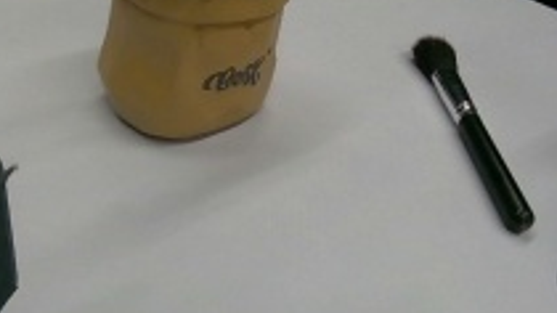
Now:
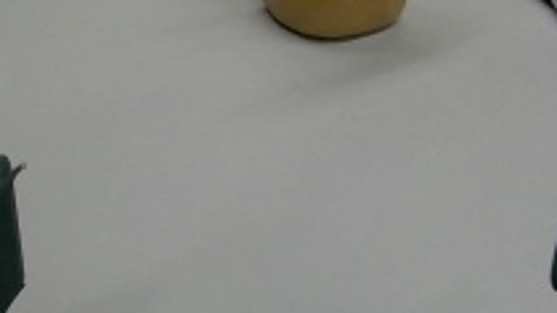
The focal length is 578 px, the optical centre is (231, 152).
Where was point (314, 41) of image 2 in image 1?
[159, 142]
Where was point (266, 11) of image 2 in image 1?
[107, 102]
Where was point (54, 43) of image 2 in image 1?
out of view
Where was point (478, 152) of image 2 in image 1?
[327, 304]
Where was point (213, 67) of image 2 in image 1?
[25, 189]
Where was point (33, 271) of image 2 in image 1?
out of view
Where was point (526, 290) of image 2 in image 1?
out of view
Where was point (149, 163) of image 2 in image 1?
out of view
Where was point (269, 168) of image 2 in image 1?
out of view
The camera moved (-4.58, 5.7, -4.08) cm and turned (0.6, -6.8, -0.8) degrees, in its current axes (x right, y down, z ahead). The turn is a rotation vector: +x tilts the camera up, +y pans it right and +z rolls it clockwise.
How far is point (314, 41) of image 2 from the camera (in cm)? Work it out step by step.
Same point in image 1: (159, 142)
Lens distortion: small
With the camera's turn undone = (159, 142) rotated by (-0.6, 6.8, 0.8) degrees = (228, 148)
Shift in y = 148 - 41 = 107 px
Pixels from centre = 148 - 152 = -4 px
Depth = (focal length * move down - pixels from centre * move ahead) / shift = (578 * 5.7 - (-4) * (-4.08)) / 107 = (3294.6 - 16.32) / 107 = 3278.28 / 107 = 30.6 cm
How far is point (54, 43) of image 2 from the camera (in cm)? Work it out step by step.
Same point in image 1: out of view, so can't triangulate
Depth ~ 28.5 cm
